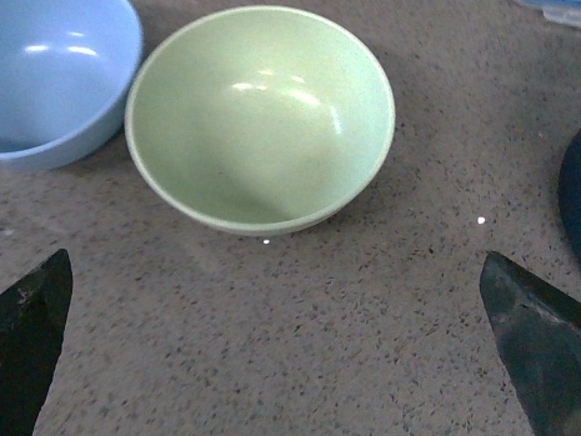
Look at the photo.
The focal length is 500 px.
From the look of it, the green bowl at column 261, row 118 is 31.0cm from the camera.
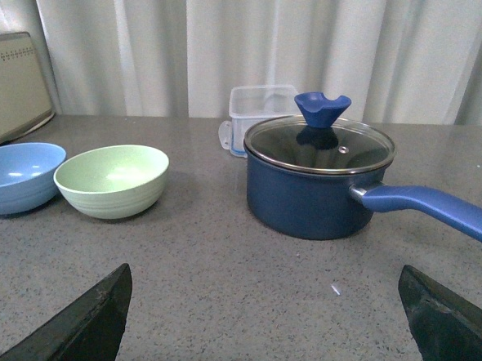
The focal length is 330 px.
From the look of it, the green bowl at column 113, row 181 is 45.1cm from the camera.
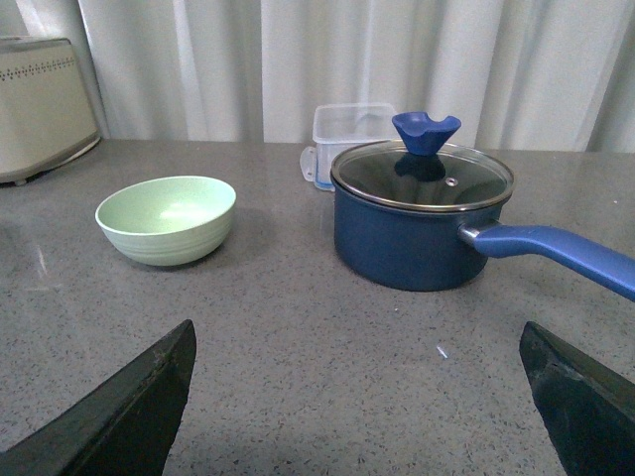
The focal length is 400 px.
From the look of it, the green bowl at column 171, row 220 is 45.1cm from the camera.
